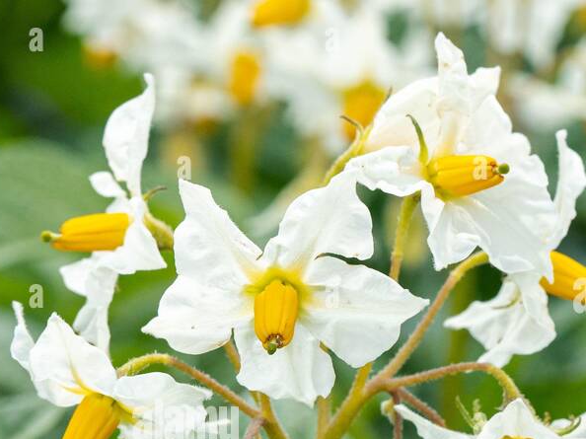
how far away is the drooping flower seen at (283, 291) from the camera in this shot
23.3 cm.
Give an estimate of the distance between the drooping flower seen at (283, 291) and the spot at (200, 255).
1.0 cm.
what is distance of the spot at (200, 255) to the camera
23.2 cm.
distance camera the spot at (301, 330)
23.7 cm.
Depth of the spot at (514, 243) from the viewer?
23.5 cm.
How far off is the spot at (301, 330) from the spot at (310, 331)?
0.1 cm.
